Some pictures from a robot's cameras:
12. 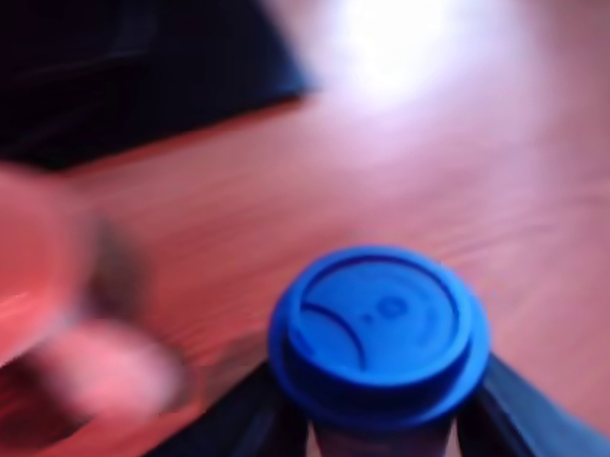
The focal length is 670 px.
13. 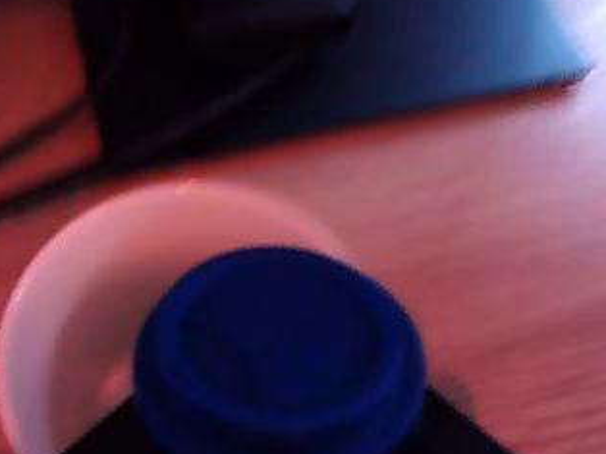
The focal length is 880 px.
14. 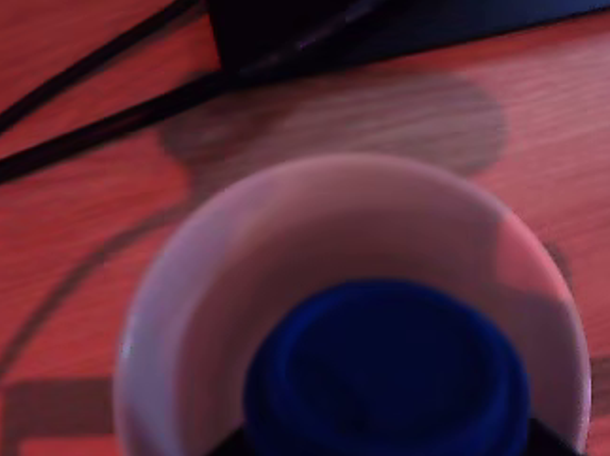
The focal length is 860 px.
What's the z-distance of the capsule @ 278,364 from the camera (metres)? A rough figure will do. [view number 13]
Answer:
0.09
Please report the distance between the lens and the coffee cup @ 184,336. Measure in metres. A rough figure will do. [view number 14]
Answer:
0.17
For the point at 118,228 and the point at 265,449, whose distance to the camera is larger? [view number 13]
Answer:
point at 118,228
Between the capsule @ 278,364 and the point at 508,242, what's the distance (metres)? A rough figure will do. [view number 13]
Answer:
0.22
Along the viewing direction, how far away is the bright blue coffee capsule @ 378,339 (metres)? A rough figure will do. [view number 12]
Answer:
0.09
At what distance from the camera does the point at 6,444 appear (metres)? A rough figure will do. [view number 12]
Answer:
0.26
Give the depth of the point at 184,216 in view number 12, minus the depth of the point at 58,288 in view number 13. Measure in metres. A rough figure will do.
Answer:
0.11
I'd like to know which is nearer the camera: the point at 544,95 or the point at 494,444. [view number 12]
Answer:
point at 494,444
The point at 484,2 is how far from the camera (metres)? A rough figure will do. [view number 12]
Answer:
0.40
